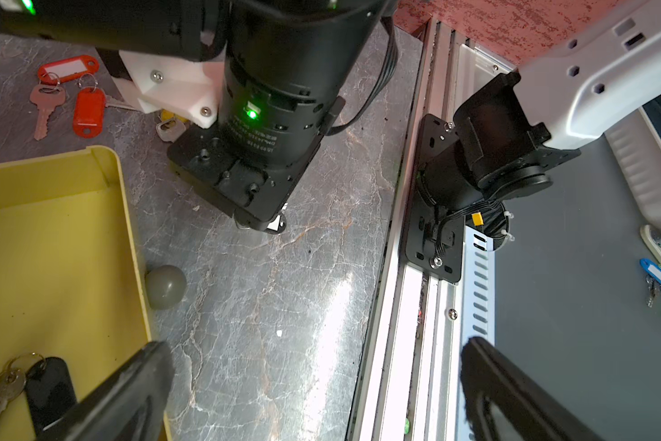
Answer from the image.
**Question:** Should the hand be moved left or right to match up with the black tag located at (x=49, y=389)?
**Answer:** Left

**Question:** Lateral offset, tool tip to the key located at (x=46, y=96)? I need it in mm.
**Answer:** 240mm left

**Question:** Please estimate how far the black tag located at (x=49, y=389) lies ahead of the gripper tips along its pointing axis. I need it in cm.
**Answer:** 5.6cm

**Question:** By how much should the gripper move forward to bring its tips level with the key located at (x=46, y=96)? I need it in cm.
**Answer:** 21.2cm

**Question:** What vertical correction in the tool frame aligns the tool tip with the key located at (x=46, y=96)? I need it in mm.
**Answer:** 29mm up

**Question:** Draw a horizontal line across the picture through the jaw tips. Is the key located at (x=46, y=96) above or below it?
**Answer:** Above

